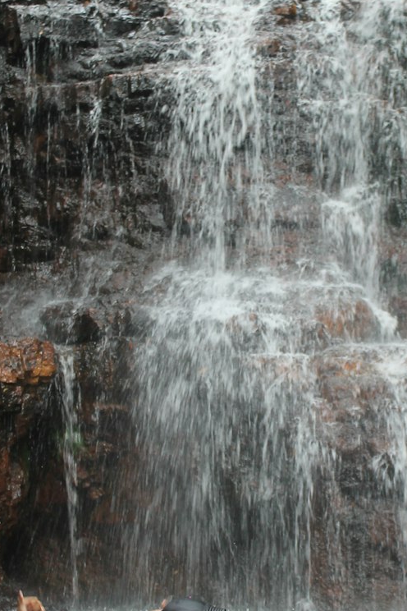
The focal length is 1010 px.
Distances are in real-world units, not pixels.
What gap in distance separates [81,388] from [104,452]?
762mm

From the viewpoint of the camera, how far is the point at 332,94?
44.9 feet

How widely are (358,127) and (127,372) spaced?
4.78 m

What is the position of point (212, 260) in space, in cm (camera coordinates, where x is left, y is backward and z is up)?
(-12, -1291, 57)

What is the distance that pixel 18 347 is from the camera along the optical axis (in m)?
10.5

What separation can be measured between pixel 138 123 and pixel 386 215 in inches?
140

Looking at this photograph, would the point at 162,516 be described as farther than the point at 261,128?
No

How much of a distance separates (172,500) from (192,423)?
85 cm

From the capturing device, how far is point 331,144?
44.2ft

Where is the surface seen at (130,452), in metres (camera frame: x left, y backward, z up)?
(0.80, -10.98, -1.60)

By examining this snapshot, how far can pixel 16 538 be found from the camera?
11.0m

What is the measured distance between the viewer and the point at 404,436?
10.4 metres

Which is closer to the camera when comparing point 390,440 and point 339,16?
point 390,440

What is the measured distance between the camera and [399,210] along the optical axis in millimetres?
12826

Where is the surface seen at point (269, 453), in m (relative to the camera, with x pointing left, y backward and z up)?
(-0.69, -10.42, -1.54)

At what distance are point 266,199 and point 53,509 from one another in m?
4.87

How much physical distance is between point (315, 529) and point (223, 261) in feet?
13.4

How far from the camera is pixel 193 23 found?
48.0 feet

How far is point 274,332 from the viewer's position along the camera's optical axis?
11267mm

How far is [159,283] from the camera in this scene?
1261 centimetres
